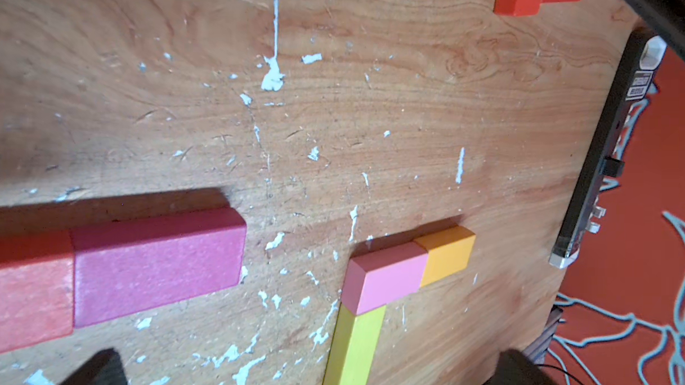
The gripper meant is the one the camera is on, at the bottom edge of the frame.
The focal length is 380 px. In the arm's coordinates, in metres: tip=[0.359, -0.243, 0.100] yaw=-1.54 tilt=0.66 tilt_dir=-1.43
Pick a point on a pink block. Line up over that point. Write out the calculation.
Pink block: at (156, 262)
Spot straight below the gripper: (202, 242)
Error right in the picture ≈ -0.017 m
Error up in the picture ≈ -0.001 m
Picture right, in the arm's axes = (cos(yaw), sin(yaw)) = (cos(-1.54), sin(-1.54)) = (0.031, -1.000)
Picture up, in the arm's axes = (-sin(yaw), cos(yaw)) = (1.000, 0.031)
Move = error right × picture right + error up × picture up = -0.017 × (0.031, -1.000) + (-0.001) × (1.000, 0.031) = (-0.002, 0.017) m
New position = tip + move = (0.359, -0.243) + (-0.002, 0.017) = (0.357, -0.226) m
Distance to move = √((-0.002)² + 0.017²) = 0.017 m
Lined up to begin with (within 0.02 m)? 0.017 < 0.02, so yes
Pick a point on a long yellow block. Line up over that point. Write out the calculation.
Long yellow block: at (355, 337)
Spot straight below the gripper: (202, 242)
Error right in the picture ≈ 0.088 m
Error up in the picture ≈ -0.105 m
Picture right, in the arm's axes = (cos(yaw), sin(yaw)) = (cos(-1.54), sin(-1.54)) = (0.031, -1.000)
Picture up, in the arm's axes = (-sin(yaw), cos(yaw)) = (1.000, 0.031)
Move = error right × picture right + error up × picture up = 0.088 × (0.031, -1.000) + (-0.105) × (1.000, 0.031) = (-0.102, -0.091) m
New position = tip + move = (0.359, -0.243) + (-0.102, -0.091) = (0.257, -0.334) m
Distance to move = √((-0.102)² + (-0.091)²) = 0.137 m
Lined up to begin with (within 0.02 m)? 0.137 ≥ 0.02, so no
